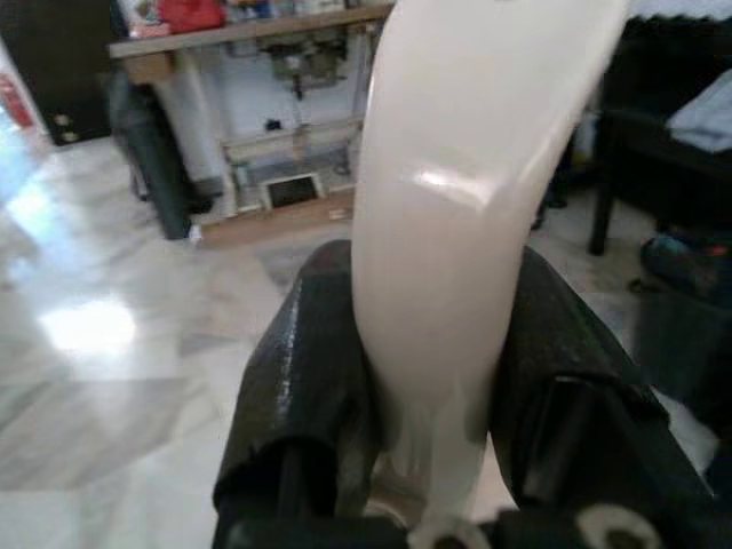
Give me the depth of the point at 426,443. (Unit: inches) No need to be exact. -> Roughly 3 inches from the viewpoint.
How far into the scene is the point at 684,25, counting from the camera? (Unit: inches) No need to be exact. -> Close to 40 inches.
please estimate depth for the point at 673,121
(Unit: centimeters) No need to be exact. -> Somewhere near 98 centimeters.
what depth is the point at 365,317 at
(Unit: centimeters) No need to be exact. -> Looks like 6 centimeters.
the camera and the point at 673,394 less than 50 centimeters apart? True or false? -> false
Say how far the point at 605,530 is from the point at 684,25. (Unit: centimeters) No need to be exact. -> About 129 centimeters, straight-line.
